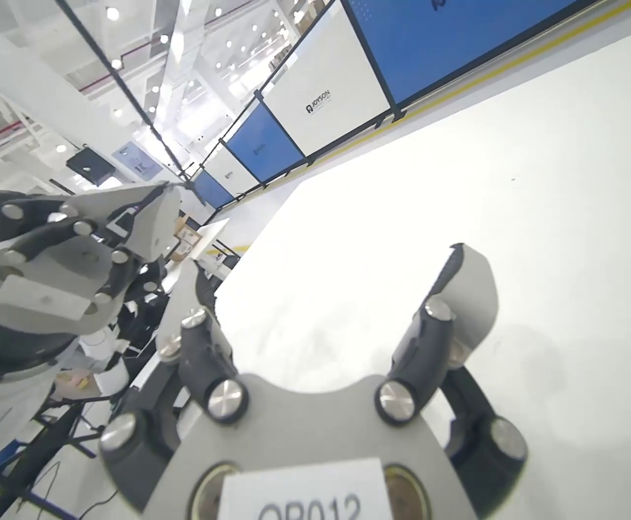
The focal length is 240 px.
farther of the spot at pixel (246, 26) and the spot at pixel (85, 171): spot at pixel (246, 26)
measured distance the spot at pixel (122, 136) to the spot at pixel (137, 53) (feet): 7
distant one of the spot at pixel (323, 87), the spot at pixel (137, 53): spot at pixel (137, 53)
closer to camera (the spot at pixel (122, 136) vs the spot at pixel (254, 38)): spot at pixel (122, 136)
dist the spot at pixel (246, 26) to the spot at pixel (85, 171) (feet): 15
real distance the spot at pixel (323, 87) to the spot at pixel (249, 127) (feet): 4
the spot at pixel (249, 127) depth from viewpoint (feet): 9
